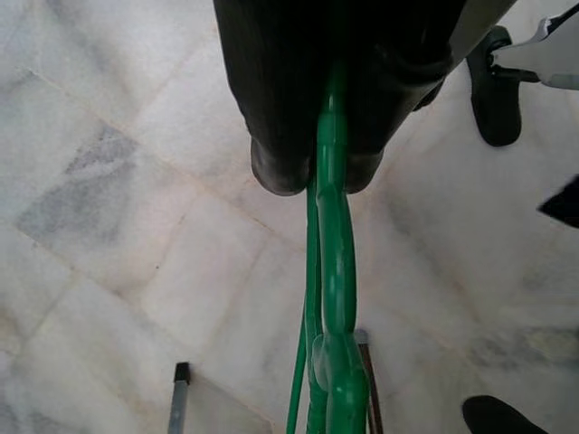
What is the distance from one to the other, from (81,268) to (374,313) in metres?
0.517

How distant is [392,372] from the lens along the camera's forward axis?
61.9 centimetres

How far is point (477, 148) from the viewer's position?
0.591m

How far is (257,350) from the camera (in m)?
0.627

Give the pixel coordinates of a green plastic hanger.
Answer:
(335, 297)

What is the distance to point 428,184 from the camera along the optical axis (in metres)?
0.599

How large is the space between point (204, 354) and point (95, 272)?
0.240 m

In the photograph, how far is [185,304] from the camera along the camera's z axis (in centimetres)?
62.8

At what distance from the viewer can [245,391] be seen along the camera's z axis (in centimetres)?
63.0

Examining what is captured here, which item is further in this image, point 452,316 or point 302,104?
point 452,316

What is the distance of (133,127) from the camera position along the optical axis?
619 mm

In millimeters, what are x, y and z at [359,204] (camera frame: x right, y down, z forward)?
(117, -33, 607)

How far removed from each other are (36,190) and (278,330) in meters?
0.489

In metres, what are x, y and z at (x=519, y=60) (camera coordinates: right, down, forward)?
(0.330, -0.237, 0.513)

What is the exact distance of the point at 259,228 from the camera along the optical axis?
0.616 m

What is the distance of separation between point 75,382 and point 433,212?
0.695 m
